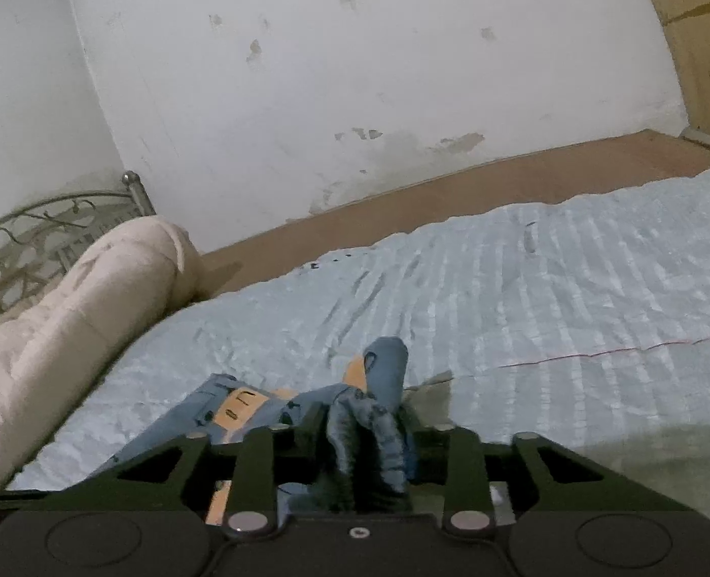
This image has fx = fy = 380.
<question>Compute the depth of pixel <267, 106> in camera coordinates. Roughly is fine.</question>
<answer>Close to 129 centimeters.</answer>
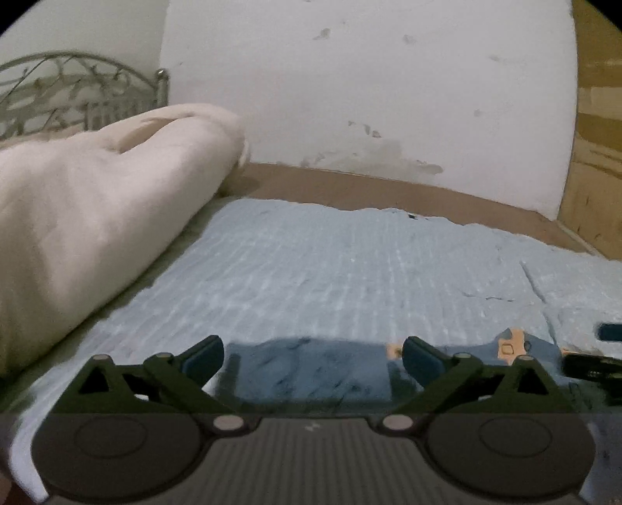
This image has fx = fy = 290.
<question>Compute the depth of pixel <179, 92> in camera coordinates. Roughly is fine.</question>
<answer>Close to 130 centimeters.</answer>
